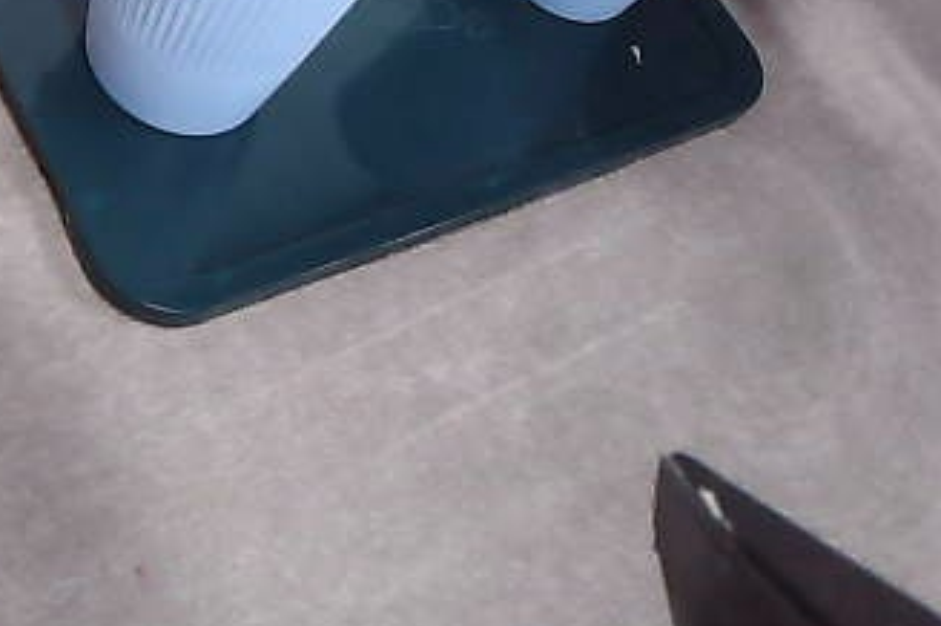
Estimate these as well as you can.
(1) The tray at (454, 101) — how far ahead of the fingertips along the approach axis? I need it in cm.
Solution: Approximately 30.1 cm
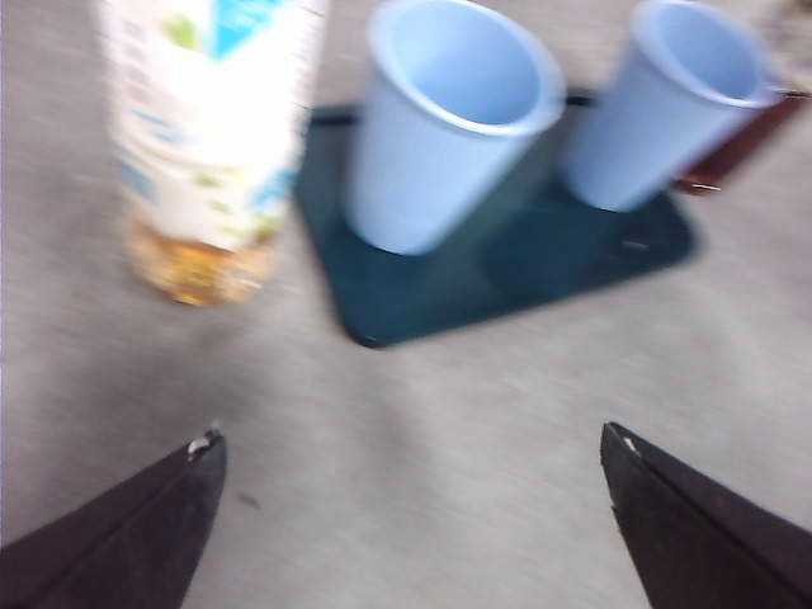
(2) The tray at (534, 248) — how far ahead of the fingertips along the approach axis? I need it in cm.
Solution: Approximately 24.5 cm
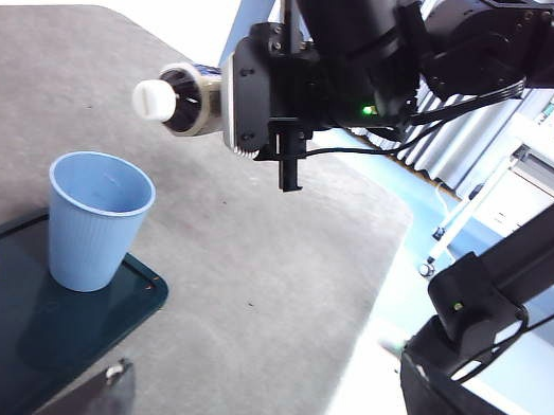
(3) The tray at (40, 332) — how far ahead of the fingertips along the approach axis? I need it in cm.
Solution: Approximately 24.6 cm
